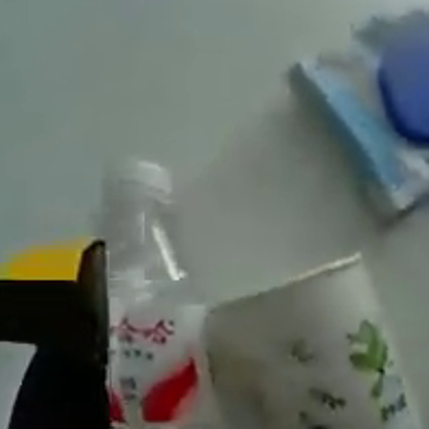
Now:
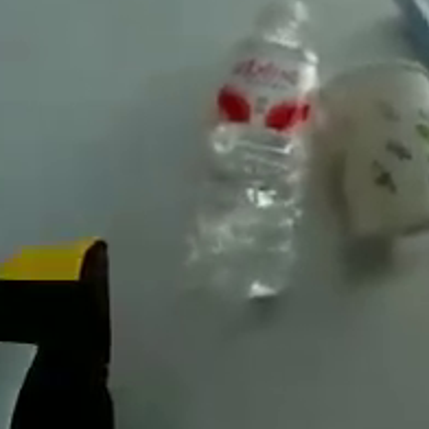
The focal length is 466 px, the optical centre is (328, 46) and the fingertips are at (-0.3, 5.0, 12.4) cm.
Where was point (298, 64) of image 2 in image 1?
[175, 307]
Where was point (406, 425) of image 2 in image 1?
out of view
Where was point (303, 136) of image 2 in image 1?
[198, 400]
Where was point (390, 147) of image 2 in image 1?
[317, 395]
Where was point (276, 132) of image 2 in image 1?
[162, 423]
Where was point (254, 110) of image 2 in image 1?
[128, 404]
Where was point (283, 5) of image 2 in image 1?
[139, 188]
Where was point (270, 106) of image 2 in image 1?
[147, 389]
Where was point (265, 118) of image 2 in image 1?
[143, 410]
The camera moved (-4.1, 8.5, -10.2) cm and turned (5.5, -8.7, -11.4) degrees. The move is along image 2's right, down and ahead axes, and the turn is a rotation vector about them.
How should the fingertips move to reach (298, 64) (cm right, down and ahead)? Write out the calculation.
Match in image 1: (175, 307)
Lens distortion: too large to triangulate
Depth by eye ≈ 24.2 cm
Right of the camera = (x - centre x) · depth / focal length = (298 - 328) · 24.2 / 466 = -1.6 cm
Down from the camera = (y - centre y) · depth / focal length = (64 - 46) · 24.2 / 466 = 0.9 cm
From the fingertips = (right, down, depth) - fingertips = (-1.6, 0.9, 24.2) - (-0.3, 5.0, 12.4) = (-1.3, -4.1, 11.8) cm
Would closing now pinch that exact spot? no
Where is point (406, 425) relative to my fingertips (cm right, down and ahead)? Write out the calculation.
Match in image 1: out of view, so can't triangulate
Depth by eye ≈ 17.3 cm
Right of the camera ≈ 3.9 cm
Down from the camera ≈ 18.9 cm
From the fingertips = (right, down, depth) - fingertips = (3.9, 18.9, 17.3) - (-0.3, 5.0, 12.4) = (4.2, 13.9, 4.9) cm
Would closing now pinch that exact spot? no
